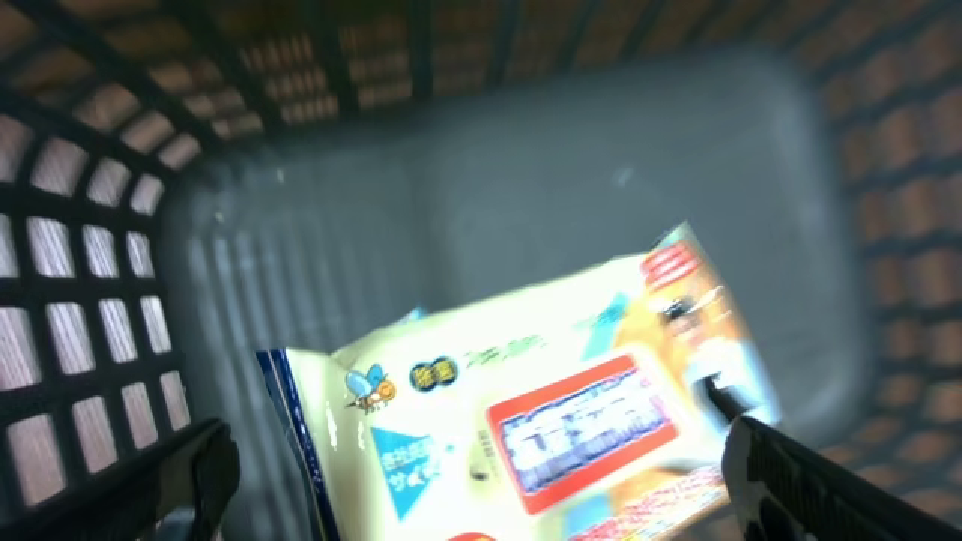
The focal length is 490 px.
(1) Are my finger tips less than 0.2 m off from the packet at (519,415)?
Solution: yep
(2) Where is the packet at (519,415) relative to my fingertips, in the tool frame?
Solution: right: 0.016 m, down: 0.074 m and forward: 0.088 m
